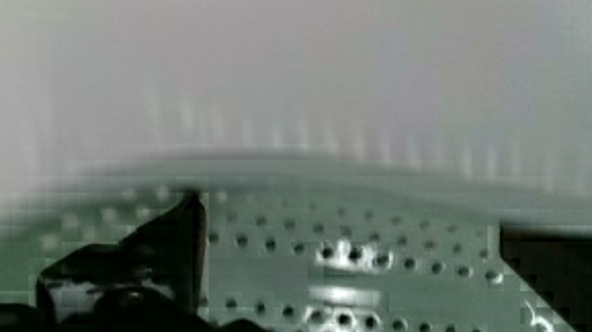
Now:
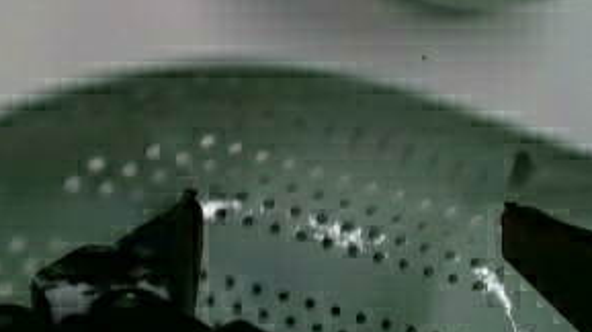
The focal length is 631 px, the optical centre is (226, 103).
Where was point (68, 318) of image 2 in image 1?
on the gripper
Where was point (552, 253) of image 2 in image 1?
on the gripper
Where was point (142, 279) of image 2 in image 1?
on the gripper
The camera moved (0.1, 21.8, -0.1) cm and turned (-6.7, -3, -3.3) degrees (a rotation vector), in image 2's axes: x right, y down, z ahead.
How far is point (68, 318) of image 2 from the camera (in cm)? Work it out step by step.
Match in image 1: it moves with the camera, so can't triangulate
Estimated depth ~ 10.5 cm
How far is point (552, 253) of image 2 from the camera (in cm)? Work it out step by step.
Match in image 1: it moves with the camera, so can't triangulate
Estimated depth ~ 14.6 cm
